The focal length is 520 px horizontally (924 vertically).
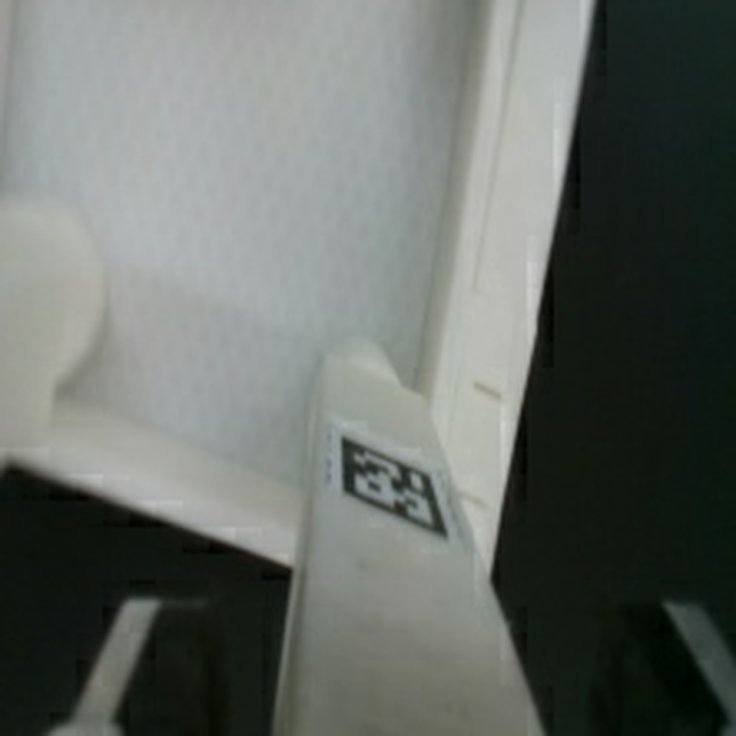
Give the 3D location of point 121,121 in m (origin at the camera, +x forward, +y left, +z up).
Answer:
(0.168, 0.079, 0.044)

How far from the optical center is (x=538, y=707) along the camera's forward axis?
20.9 centimetres

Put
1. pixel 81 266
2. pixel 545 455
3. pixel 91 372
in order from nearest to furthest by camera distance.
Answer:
pixel 81 266 → pixel 91 372 → pixel 545 455

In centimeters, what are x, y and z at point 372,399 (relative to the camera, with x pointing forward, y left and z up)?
(12.4, -0.1, -0.4)

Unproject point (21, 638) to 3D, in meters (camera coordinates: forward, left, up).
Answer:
(0.185, 0.121, -0.053)

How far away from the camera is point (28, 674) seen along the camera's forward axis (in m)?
0.186

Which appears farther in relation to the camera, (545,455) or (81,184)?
(545,455)

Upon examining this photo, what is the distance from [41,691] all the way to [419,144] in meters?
0.172

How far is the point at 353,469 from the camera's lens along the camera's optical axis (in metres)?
0.095

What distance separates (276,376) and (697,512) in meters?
0.166

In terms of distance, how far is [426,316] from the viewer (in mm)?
184

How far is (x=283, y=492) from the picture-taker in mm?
178

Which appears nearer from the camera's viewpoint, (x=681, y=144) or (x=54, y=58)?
(x=54, y=58)

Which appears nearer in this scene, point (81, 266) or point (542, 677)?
point (81, 266)

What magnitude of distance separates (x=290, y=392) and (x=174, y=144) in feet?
0.194

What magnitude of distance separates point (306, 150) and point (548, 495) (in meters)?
0.115

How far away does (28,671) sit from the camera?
7.33 inches

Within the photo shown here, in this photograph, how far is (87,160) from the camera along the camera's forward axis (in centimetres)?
16.8

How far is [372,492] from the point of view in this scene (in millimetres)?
92

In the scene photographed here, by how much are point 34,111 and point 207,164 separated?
53 millimetres

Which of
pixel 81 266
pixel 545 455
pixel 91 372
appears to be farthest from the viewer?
pixel 545 455

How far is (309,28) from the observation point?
17.1cm

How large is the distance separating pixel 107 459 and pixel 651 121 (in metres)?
0.191
